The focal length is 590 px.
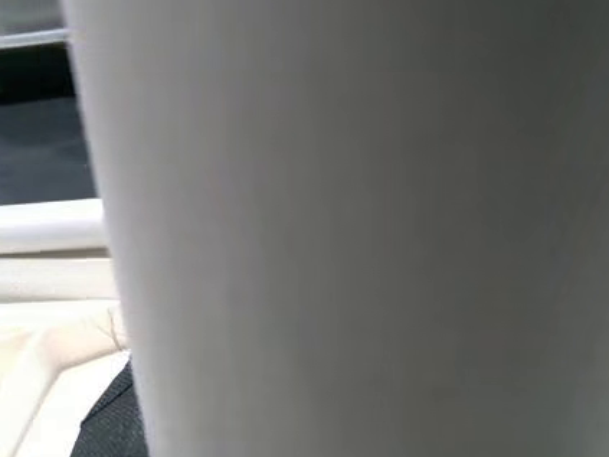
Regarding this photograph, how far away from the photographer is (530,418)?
0.176 feet

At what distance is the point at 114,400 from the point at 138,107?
41 millimetres

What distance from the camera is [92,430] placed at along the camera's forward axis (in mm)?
69

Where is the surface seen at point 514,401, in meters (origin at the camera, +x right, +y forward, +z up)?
(0.018, 0.052, -0.015)

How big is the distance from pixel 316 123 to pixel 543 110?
16 mm

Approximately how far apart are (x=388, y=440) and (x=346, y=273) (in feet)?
0.059

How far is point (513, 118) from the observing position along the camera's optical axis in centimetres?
4.3

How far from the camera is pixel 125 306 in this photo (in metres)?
0.061

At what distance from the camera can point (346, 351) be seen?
0.165 feet

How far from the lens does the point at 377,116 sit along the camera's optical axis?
4.2 centimetres

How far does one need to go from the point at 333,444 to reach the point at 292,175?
0.027m

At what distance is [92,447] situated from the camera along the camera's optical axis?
0.067 meters

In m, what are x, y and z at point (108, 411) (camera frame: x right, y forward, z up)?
(-0.024, 0.071, -0.023)

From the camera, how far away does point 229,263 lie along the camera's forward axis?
0.049m

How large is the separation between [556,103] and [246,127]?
0.89 inches

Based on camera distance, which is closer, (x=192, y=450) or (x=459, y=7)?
(x=459, y=7)

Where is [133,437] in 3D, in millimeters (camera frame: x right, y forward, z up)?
(-20, 67, -24)

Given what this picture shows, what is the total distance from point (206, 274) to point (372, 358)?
0.016 meters

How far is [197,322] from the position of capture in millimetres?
54
